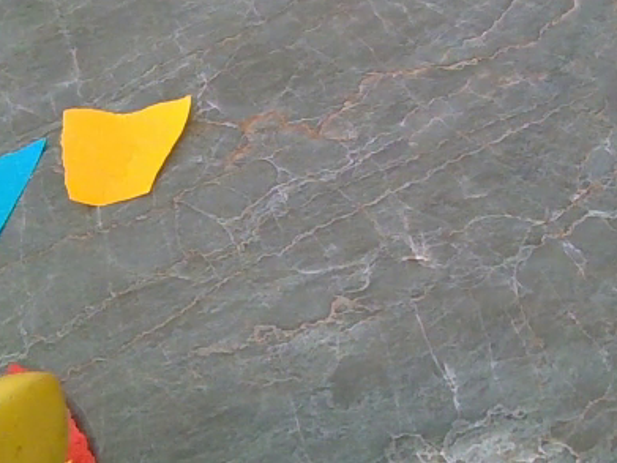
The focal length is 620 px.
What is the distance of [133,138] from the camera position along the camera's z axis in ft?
0.755

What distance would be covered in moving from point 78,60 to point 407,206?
0.514 ft

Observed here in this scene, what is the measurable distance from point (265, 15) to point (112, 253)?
0.125 m

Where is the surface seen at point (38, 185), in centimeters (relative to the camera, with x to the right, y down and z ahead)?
(-9.3, -1.6, 22.4)

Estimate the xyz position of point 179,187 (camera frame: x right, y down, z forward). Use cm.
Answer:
(-4.3, -1.5, 21.4)

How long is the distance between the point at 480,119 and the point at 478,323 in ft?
0.261

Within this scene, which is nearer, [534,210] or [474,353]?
[474,353]

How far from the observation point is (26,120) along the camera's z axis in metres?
0.244

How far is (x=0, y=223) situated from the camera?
21.5 cm

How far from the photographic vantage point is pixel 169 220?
0.679ft

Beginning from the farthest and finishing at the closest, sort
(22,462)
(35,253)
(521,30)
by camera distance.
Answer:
(521,30), (35,253), (22,462)

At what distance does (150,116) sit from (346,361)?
4.83 inches

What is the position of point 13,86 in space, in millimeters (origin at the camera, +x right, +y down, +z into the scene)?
(-119, -59, 257)

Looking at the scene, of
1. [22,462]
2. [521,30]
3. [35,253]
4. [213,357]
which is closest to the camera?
[22,462]

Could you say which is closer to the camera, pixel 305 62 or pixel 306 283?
pixel 306 283

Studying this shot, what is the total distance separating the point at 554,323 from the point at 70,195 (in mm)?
161

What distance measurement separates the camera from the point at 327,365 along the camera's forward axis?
171mm

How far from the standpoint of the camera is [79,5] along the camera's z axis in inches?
11.24

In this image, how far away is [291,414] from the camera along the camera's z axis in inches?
6.50

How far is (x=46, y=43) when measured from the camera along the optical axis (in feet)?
0.890

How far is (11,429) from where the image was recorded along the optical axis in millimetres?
92

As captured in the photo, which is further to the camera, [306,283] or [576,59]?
[576,59]

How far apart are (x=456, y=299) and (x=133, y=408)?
9.2cm
